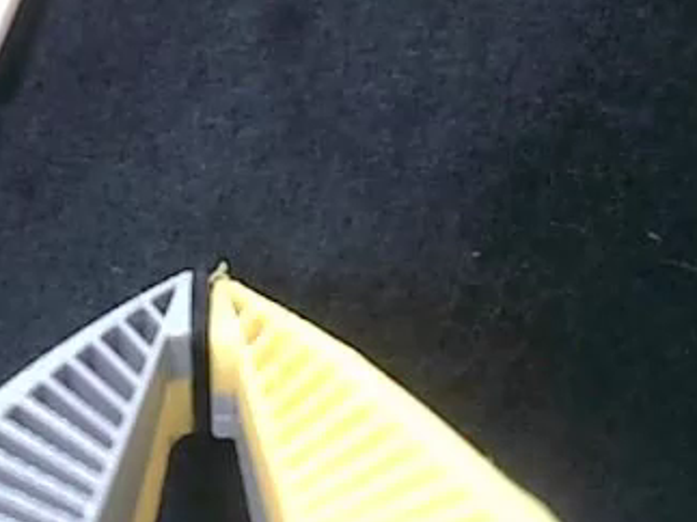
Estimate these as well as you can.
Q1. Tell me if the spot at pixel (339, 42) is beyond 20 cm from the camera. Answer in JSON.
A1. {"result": false}

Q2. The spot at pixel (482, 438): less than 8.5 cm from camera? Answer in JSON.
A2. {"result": false}

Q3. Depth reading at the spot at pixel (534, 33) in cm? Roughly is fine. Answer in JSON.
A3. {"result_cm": 15}

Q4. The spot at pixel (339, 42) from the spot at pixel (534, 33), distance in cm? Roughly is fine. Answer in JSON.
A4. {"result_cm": 3}

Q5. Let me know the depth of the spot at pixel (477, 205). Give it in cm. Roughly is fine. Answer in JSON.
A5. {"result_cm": 15}

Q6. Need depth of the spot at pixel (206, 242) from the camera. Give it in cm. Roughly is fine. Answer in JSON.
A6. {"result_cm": 15}

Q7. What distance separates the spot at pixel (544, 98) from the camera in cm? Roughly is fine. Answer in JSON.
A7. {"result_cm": 15}

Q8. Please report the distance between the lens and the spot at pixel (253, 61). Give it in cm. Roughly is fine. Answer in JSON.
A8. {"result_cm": 15}

